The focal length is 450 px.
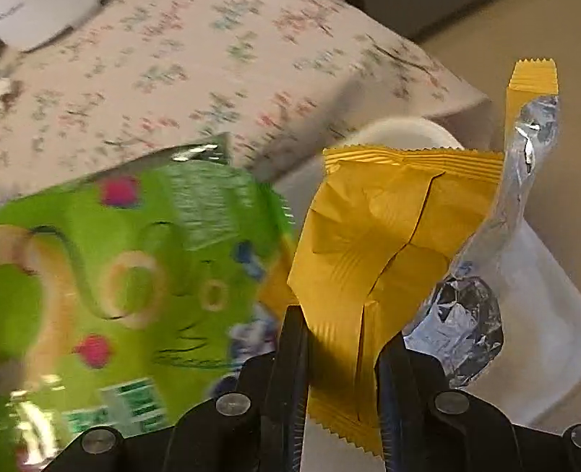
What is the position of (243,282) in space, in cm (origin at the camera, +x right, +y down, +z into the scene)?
(-2.0, 2.1, 19.3)

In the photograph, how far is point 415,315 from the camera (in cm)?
10.7

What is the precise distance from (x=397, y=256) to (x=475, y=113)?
23.7 cm

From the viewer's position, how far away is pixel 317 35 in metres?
0.297

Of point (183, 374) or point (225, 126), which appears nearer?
point (183, 374)

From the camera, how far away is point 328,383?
115 mm

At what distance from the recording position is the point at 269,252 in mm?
202

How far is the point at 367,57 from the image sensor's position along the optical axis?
0.278m

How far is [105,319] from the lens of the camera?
0.158 metres

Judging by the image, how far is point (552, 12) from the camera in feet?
1.934

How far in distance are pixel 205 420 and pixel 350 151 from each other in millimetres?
111

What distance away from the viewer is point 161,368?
0.544 feet

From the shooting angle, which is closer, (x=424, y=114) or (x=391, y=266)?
(x=391, y=266)

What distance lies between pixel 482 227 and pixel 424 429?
2.32 inches

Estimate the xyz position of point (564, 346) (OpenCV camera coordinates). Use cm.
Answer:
(16.7, 7.2, 23.2)

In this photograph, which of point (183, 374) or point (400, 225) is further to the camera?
point (183, 374)

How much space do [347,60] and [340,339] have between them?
22.2cm

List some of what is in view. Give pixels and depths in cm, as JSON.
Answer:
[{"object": "yellow wrapper", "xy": [383, 247], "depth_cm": 12.5}]
